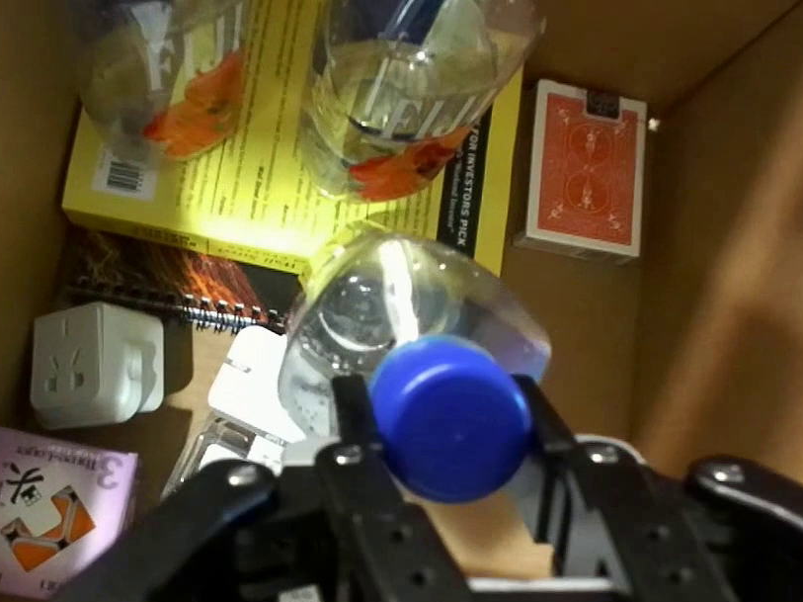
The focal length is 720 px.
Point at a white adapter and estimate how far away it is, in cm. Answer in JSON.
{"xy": [98, 339], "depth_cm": 30.0}
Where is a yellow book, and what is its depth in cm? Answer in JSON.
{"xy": [234, 206], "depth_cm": 33.2}
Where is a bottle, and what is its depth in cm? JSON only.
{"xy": [418, 60], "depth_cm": 23.4}
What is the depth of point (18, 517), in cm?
27.7
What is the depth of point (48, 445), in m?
0.283
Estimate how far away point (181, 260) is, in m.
0.346
